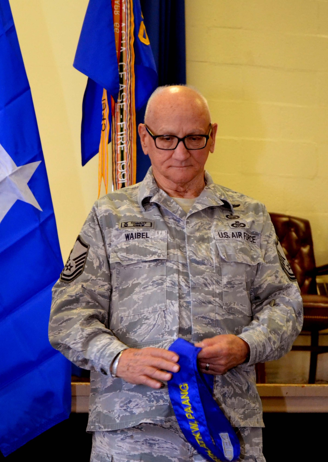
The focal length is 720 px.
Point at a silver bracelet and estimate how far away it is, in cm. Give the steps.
Location: (116, 364)
Edges: (111, 376), (124, 348)
Size in the image = sqrt((124 - 111)^2 + (376 - 348)^2) = 31 px
Real size: about 6.4 cm
Depth = focal length * real size / size in the image = 720 * 6.4 / 31 = 148.6 cm
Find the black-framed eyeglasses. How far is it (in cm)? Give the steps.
Location: (176, 140)
Edges: (154, 140), (207, 141)
Size in the image = sqrt((207 - 154)^2 + (141 - 140)^2) = 53 px
Real size: about 12.8 cm
Depth = focal length * real size / size in the image = 720 * 12.8 / 53 = 173.9 cm
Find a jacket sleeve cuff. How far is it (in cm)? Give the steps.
Location: (105, 351)
Edges: (97, 371), (111, 335)
Size in the image = sqrt((111 - 97)^2 + (371 - 335)^2) = 39 px
Real size: about 8.0 cm
Depth = focal length * real size / size in the image = 720 * 8.0 / 39 = 147.7 cm
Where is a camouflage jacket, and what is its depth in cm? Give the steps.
Location: (173, 295)
Edges: (50, 341), (282, 255)
Size in the image = sqrt((282 - 50)^2 + (341 - 255)^2) = 247 px
Real size: about 55.7 cm
Depth = focal length * real size / size in the image = 720 * 55.7 / 247 = 162.4 cm
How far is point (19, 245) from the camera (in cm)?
189.1
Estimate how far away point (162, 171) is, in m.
1.750
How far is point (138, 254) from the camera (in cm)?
163.8
